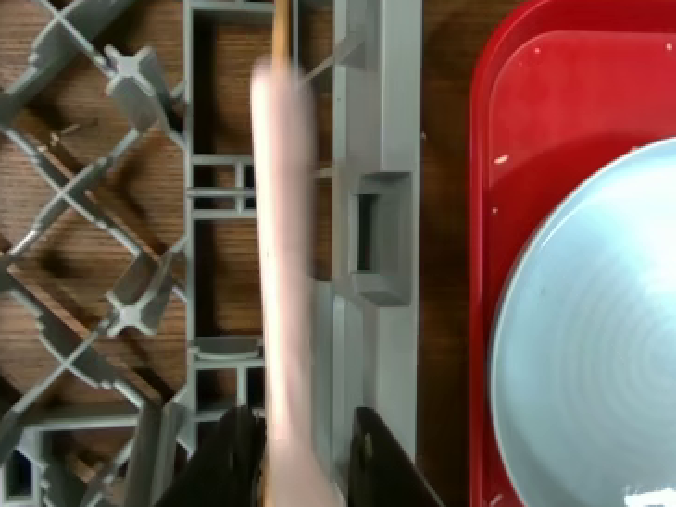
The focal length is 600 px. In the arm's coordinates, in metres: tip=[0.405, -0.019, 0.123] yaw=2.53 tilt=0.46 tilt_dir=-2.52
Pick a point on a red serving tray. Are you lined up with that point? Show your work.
Red serving tray: at (591, 87)
Going straight down, the gripper lands at: (247, 307)
Gap right in the image: about 0.139 m
Gap up in the image: about 0.087 m
Image right, in the arm's axes = (cos(yaw), sin(yaw)) = (cos(2.53), sin(2.53)) = (-0.819, 0.574)
Image up, in the arm's axes = (-sin(yaw), cos(yaw)) = (-0.574, -0.819)
Move = gap right * image right + gap up * image up = 0.139 * (-0.819, 0.574) + 0.087 * (-0.574, -0.819) = (-0.164, 0.009) m
Goal = tip + move = (0.405, -0.019) + (-0.164, 0.009) = (0.241, -0.010) m
Distance to move = sqrt((-0.164)^2 + 0.009^2) = 0.164 m
Lined up (within 0.02 m)? 0.164 >= 0.02, so no
